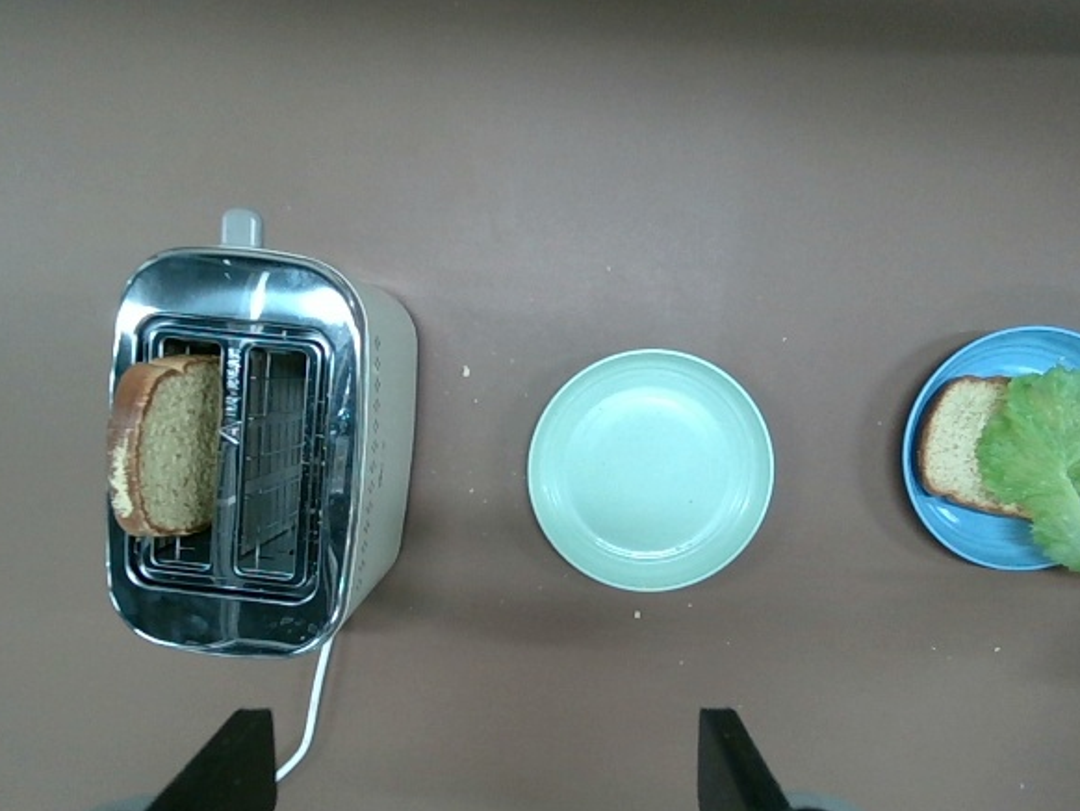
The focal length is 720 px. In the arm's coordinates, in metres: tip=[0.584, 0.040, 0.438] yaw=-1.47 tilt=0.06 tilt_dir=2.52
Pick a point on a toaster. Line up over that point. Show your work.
Toaster: at (372, 427)
Where the gripper would land: (544, 457)
Error right in the image ~ -0.103 m
Error up in the image ~ 0.040 m
Image right, in the arm's axes = (cos(yaw), sin(yaw)) = (cos(-1.47), sin(-1.47)) = (0.101, -0.995)
Image up, in the arm's axes = (-sin(yaw), cos(yaw)) = (0.995, 0.101)
Move = error right * image right + error up * image up = -0.103 * (0.101, -0.995) + 0.040 * (0.995, 0.101) = (0.029, 0.107) m
Goal = tip + move = (0.584, 0.040) + (0.029, 0.107) = (0.613, 0.147) m
Length of the move = sqrt(0.029**2 + 0.107**2) = 0.111 m
Lined up before the move (within 0.02 m)? 0.111 >= 0.02, so no
